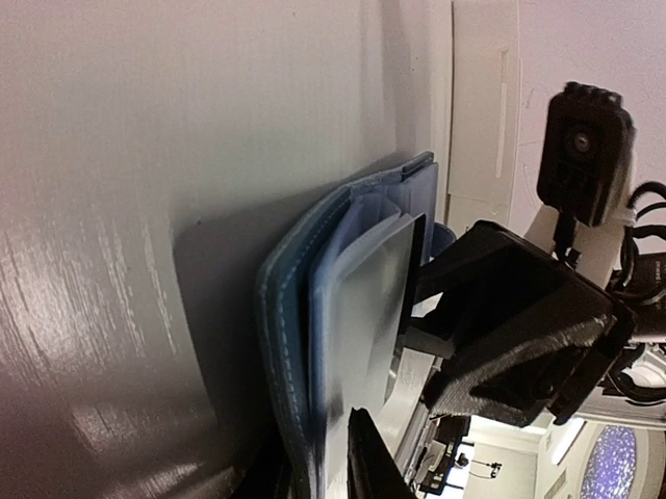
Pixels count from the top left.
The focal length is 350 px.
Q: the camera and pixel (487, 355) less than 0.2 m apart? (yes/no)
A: yes
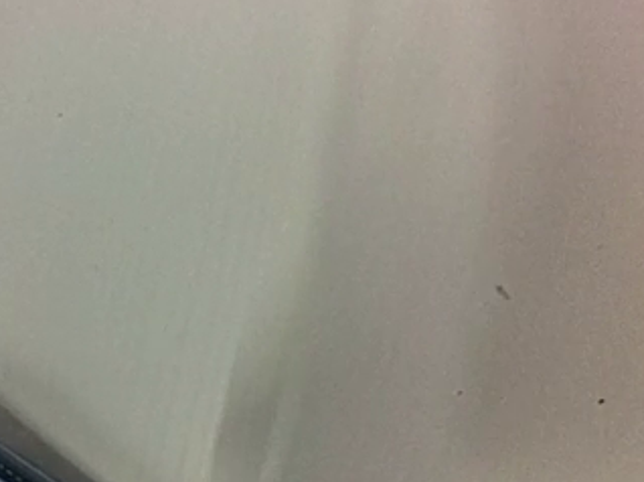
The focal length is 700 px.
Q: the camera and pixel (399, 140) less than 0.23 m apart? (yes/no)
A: yes
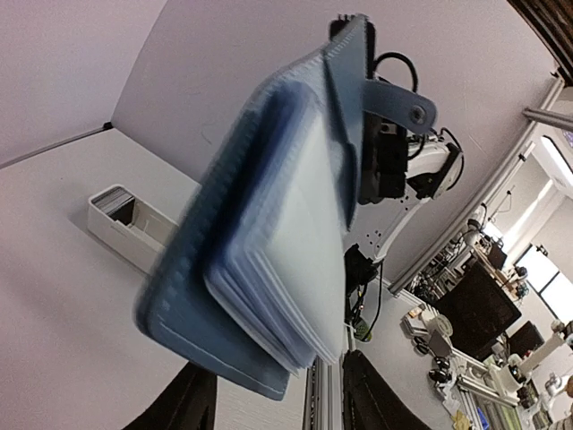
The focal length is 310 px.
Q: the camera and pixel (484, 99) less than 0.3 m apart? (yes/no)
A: no
